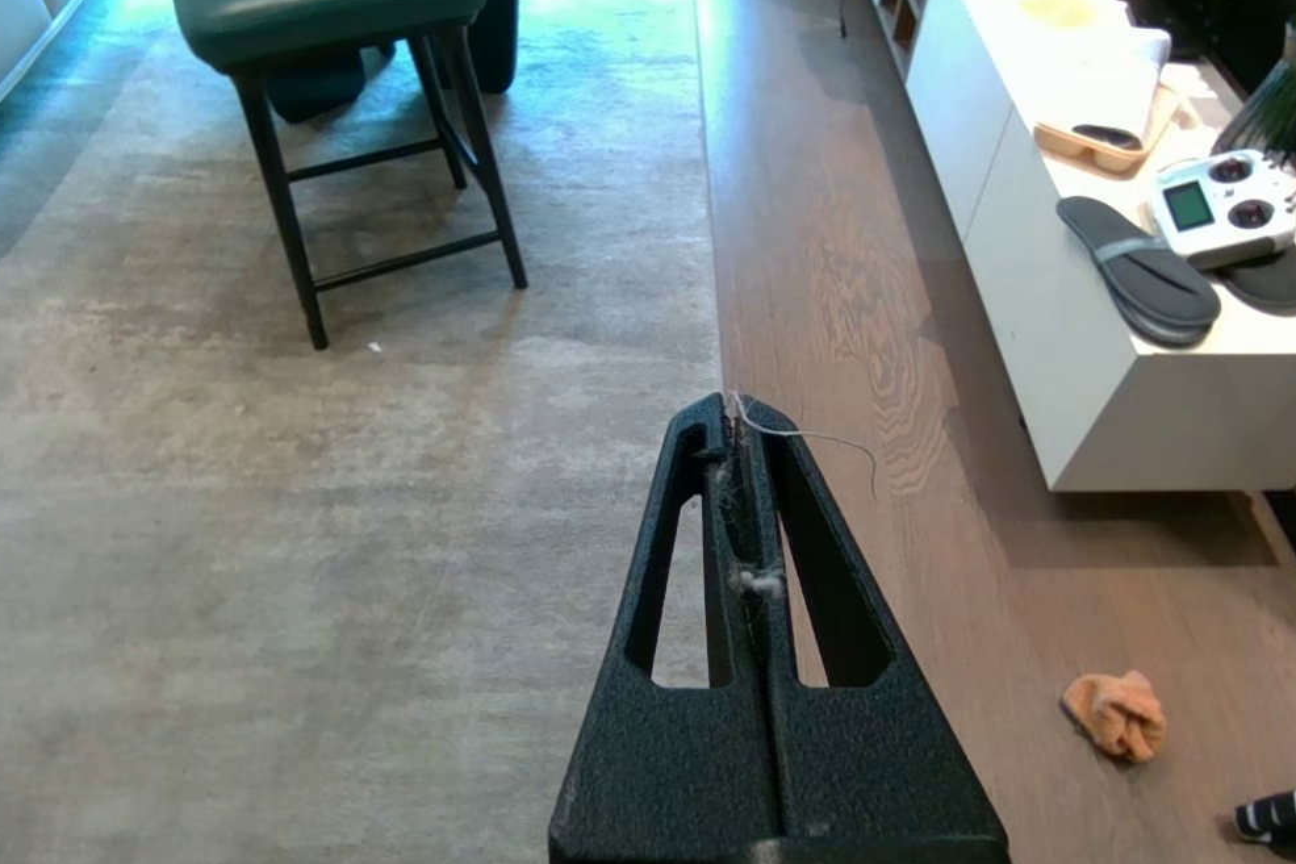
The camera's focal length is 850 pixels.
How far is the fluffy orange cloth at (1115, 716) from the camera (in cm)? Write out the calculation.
True size ≈ 10.5 cm
Opposite edges: (1092, 738), (1150, 685)
Apparent size = √((1150 - 1092)² + (738 - 685)²) = 79 px
Depth = focal length · true size / apparent size = 850 · 10.5 / 79 = 113.0 cm
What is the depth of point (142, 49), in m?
2.277
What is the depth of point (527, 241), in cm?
179.5
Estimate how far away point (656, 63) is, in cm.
225.0
